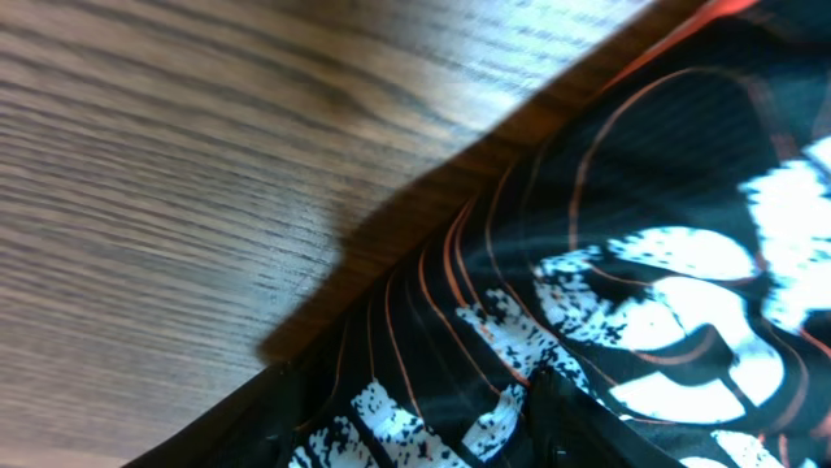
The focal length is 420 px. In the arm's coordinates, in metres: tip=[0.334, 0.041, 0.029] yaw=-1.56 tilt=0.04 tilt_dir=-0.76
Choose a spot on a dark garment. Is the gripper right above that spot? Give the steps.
Dark garment: pixel (592, 332)
Spot straight below the gripper: (412, 383)
Offset right in the image ≈ 0.043 m
Offset up in the image ≈ 0.009 m
Image right, in the arm's axes = (cos(yaw), sin(yaw)) = (cos(-1.56), sin(-1.56)) = (0.011, -1.000)
Image up, in the arm's axes = (-sin(yaw), cos(yaw)) = (1.000, 0.011)
Move = offset right × image right + offset up × image up = 0.043 × (0.011, -1.000) + 0.009 × (1.000, 0.011) = (0.009, -0.043) m
Target = tip + move = (0.334, 0.041) + (0.009, -0.043) = (0.343, -0.002) m
Length of the move = √(0.009² + (-0.043)²) = 0.044 m
Lined up (within 0.02 m)? 0.044 ≥ 0.02, so no
